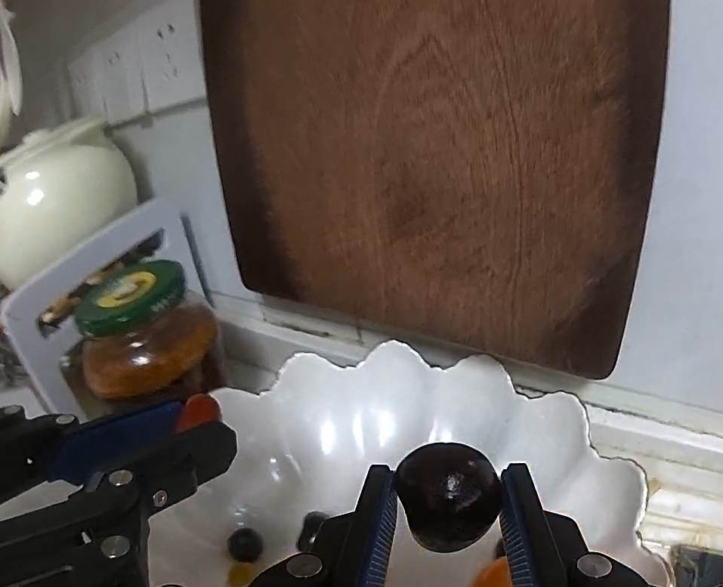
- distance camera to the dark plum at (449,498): 10.2 cm
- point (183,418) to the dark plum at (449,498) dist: 9.9 cm
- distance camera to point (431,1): 18.0 cm
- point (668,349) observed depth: 22.2 cm
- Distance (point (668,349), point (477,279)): 12.0 cm
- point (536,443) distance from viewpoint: 25.2 cm
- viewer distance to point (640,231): 17.3 cm
